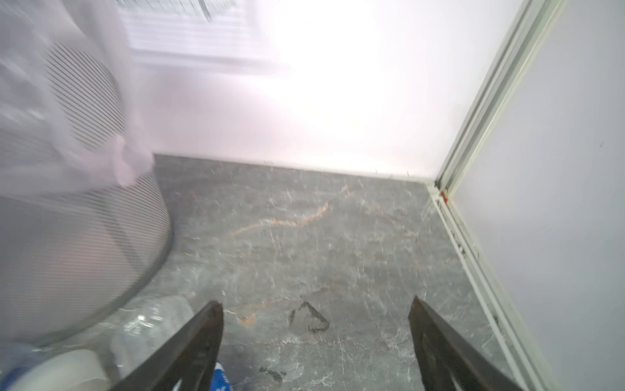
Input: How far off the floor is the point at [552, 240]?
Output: 70 mm
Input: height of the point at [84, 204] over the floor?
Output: 140 mm
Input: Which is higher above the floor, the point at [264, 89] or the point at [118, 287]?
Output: The point at [264, 89]
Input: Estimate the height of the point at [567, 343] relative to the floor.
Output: 0 mm
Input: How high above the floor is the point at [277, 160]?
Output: 0 mm
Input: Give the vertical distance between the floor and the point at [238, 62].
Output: 186 mm
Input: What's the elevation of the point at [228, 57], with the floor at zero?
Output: 193 mm
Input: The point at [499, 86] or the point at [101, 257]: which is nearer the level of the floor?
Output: The point at [101, 257]
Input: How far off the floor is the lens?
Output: 290 mm
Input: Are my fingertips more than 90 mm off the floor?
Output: Yes
